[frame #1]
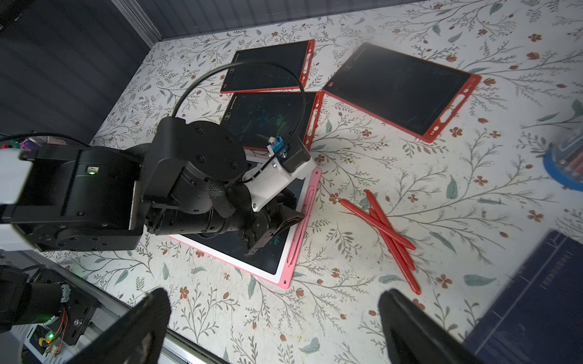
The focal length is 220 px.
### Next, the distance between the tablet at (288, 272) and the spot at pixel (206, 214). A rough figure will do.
0.16 m

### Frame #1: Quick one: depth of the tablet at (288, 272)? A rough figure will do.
0.32 m

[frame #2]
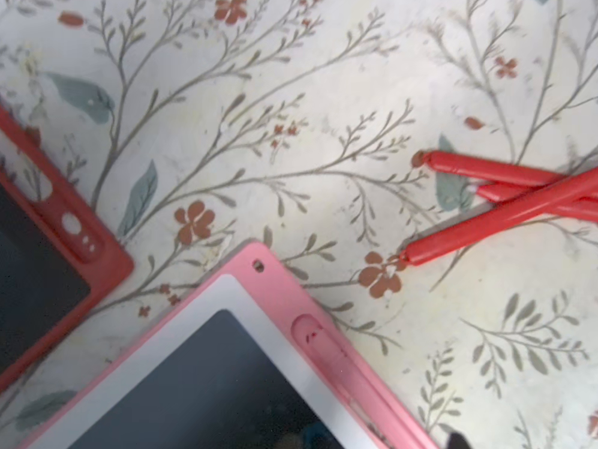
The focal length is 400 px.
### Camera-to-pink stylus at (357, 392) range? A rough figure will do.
0.15 m

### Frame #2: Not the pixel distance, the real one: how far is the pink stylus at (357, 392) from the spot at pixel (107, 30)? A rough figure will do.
0.17 m

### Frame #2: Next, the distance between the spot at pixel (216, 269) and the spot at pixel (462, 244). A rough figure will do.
0.10 m

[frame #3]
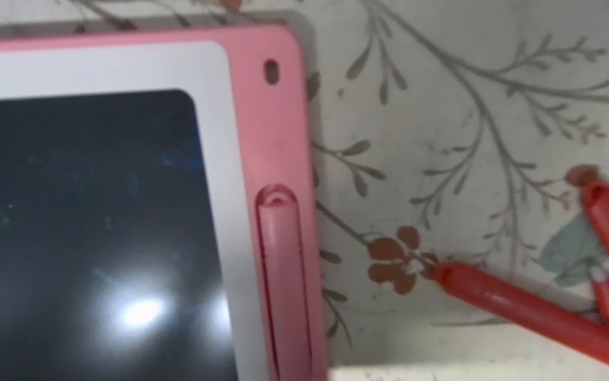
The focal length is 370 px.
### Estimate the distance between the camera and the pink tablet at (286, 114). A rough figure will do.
0.08 m

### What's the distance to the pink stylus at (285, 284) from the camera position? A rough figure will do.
0.09 m

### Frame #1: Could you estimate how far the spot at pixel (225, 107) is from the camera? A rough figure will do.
0.51 m

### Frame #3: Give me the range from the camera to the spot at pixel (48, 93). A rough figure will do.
0.09 m

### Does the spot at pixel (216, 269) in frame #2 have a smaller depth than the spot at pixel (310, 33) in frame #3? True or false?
false

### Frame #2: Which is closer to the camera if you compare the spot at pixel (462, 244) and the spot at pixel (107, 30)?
the spot at pixel (462, 244)

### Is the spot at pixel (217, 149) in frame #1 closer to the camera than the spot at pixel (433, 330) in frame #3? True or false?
false

